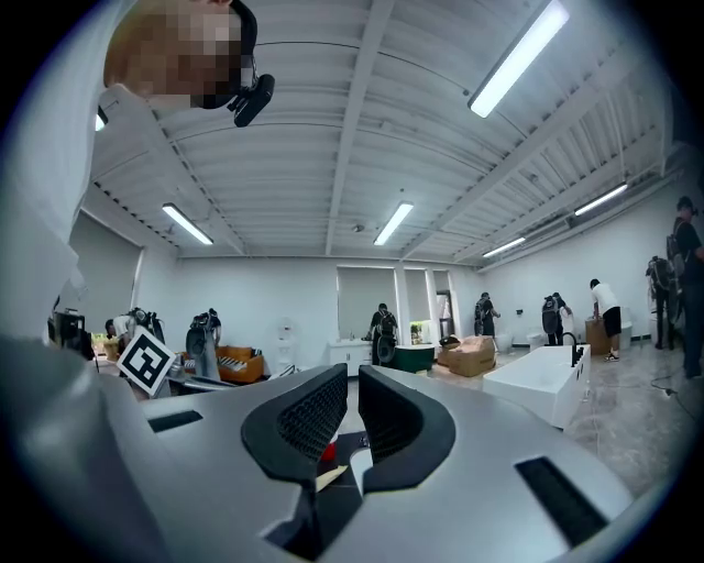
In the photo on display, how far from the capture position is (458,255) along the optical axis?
4218 millimetres

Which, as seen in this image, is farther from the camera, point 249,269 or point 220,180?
point 249,269

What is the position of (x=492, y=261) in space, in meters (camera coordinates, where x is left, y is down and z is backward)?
(-4.238, -0.675, -4.242)

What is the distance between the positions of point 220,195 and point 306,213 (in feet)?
4.292

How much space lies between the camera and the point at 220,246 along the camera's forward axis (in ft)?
10.388

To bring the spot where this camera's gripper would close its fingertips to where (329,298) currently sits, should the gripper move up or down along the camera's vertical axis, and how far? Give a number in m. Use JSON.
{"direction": "down", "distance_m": 0.293}

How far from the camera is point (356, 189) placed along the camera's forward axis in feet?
6.741

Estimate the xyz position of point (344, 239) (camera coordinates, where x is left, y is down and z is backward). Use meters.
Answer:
(0.209, -0.907, -3.355)

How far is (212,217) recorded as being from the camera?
6.537 ft

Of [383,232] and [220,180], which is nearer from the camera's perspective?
[220,180]

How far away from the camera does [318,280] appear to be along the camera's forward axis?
3.654 meters

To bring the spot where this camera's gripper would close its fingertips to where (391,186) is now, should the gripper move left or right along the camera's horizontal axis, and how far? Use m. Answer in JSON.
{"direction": "right", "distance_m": 0.487}

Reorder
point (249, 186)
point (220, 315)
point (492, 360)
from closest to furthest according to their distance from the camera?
1. point (249, 186)
2. point (492, 360)
3. point (220, 315)

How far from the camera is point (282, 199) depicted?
6.893 ft

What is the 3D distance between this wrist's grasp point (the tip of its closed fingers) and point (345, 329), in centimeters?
358.8

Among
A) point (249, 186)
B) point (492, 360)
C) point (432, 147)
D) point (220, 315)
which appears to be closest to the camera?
point (432, 147)

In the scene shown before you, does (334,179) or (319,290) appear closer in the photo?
(334,179)

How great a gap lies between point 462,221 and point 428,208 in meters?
0.942

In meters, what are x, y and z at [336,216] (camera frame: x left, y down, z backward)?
(0.275, -0.974, -2.303)

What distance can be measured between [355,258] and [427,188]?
2.320m

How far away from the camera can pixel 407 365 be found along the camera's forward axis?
3070 mm

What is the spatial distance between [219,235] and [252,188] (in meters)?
1.719

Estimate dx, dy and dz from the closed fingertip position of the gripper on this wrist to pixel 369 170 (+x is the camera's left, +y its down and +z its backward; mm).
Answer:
(-174, -1385, -1640)

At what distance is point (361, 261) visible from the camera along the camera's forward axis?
4.001 m

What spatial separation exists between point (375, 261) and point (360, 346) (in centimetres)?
208.8

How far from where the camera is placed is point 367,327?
145.31 inches

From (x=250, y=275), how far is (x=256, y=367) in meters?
1.965
